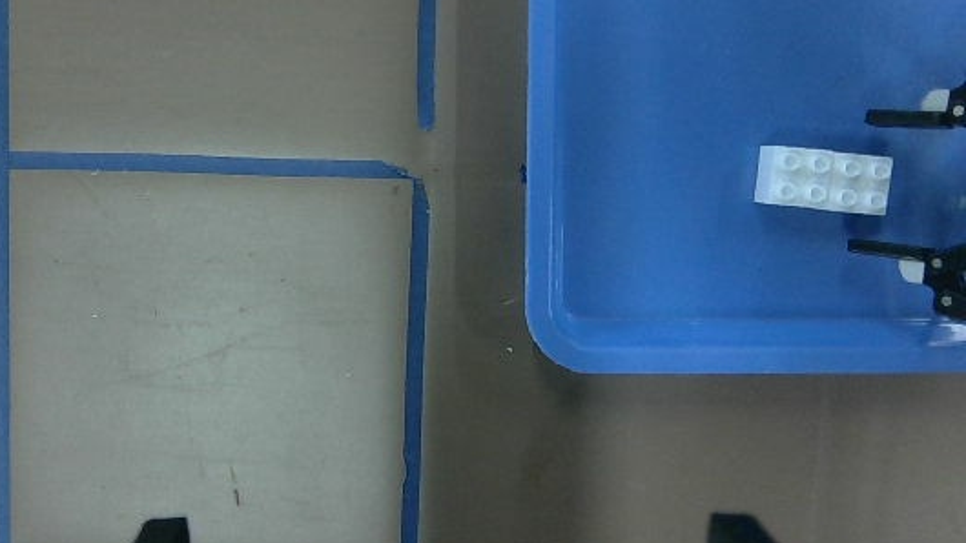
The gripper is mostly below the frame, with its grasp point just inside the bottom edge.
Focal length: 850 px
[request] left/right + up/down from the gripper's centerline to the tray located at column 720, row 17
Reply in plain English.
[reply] Move 17.1 centimeters to the right and 13.6 centimeters up.
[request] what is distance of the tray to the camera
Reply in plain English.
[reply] 47.3 centimeters, roughly.
